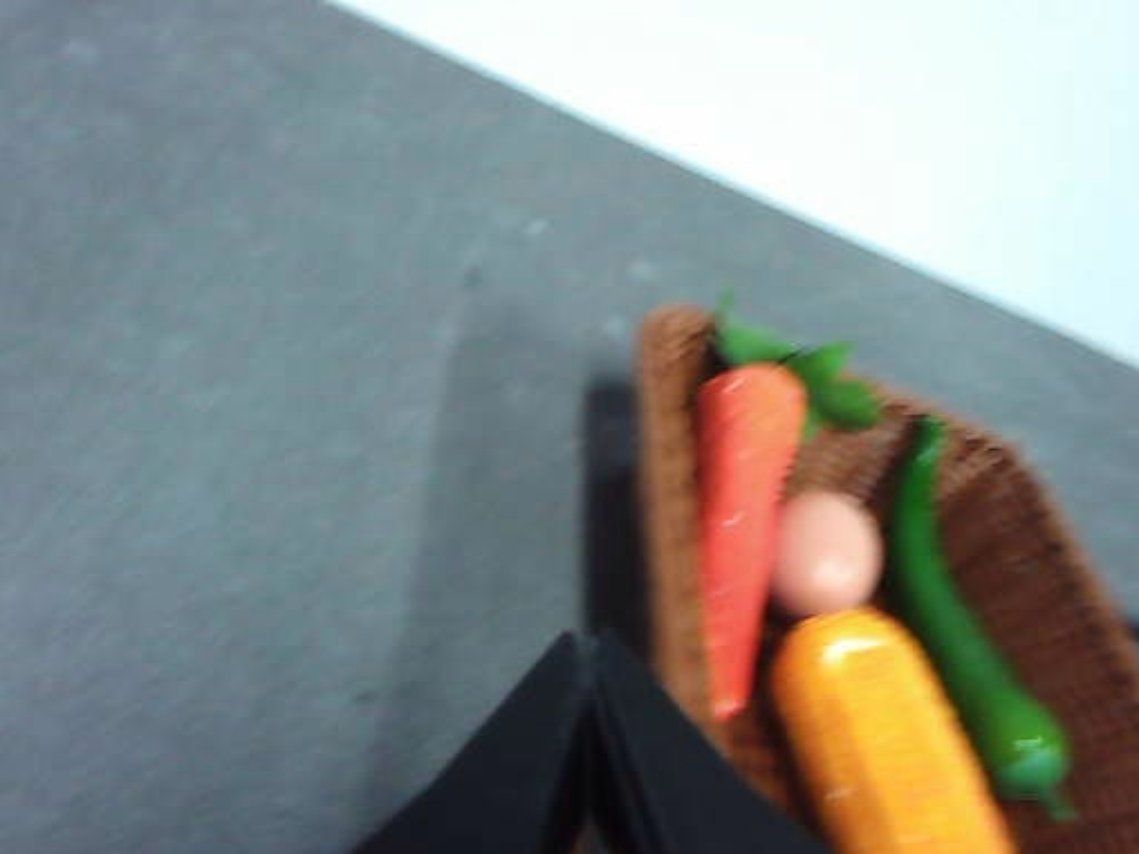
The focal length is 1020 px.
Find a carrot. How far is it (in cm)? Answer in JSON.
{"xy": [745, 505], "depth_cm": 36.0}
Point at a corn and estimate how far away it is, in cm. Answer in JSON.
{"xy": [897, 774], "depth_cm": 28.7}
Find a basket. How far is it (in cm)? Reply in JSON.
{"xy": [1099, 752], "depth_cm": 35.1}
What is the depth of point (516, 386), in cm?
44.9
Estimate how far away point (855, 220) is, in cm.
79.4
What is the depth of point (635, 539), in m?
0.403
